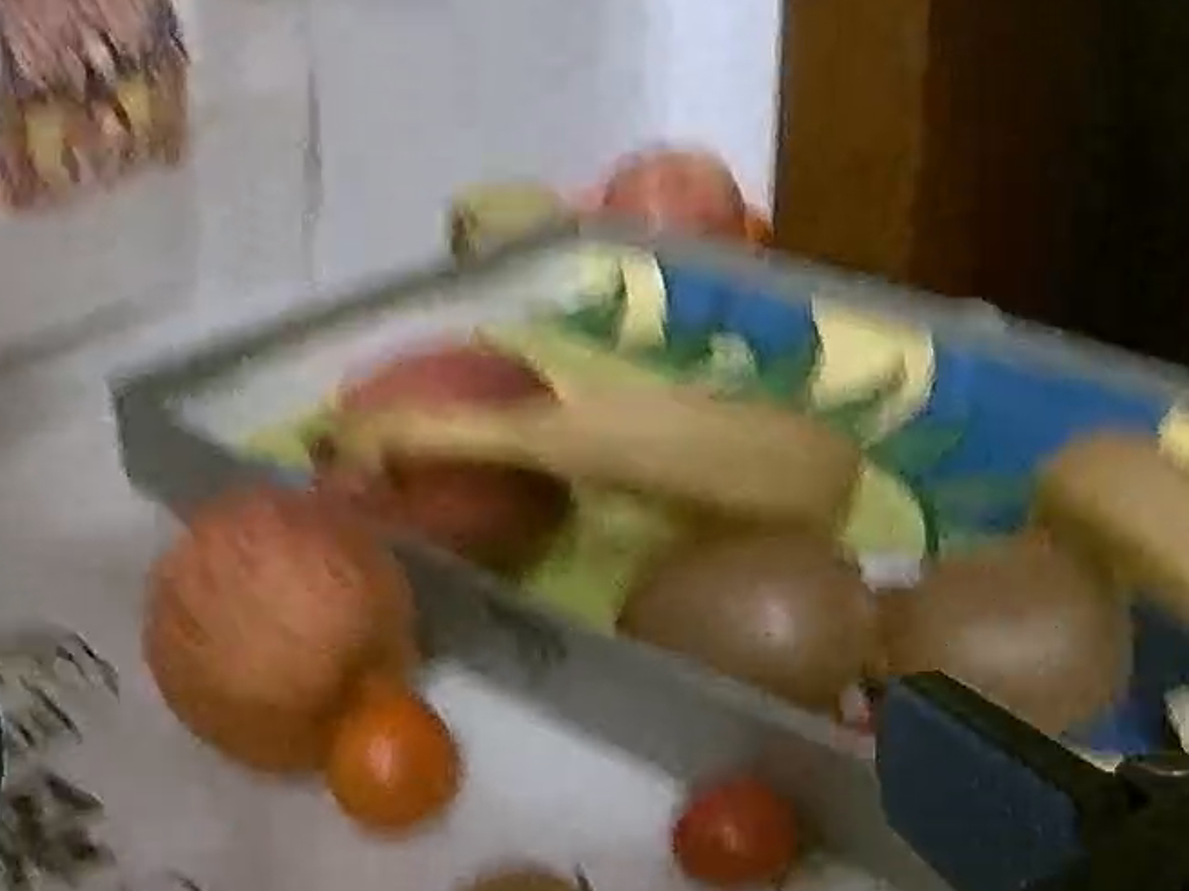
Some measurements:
To pass between the small red tomato at pixel <741, 832> and the small orange at pixel <398, 766> without going around either, which side of the small orange at pixel <398, 766> should the fingers skim past, left or right?
A. right
B. left
Answer:
A
If this photo were turned upside down, would the small orange at pixel <398, 766> show up to the left or right of the small red tomato at pixel <741, 832>?
A. left
B. right
Answer:
B
